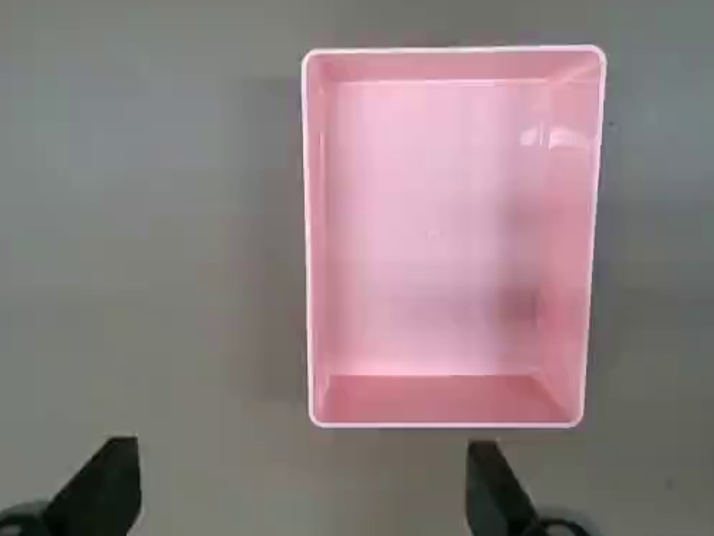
Operator: Check whether the pink box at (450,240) sits less than 800 millimeters away from the jaw tips. (yes/no)
Robot: Yes
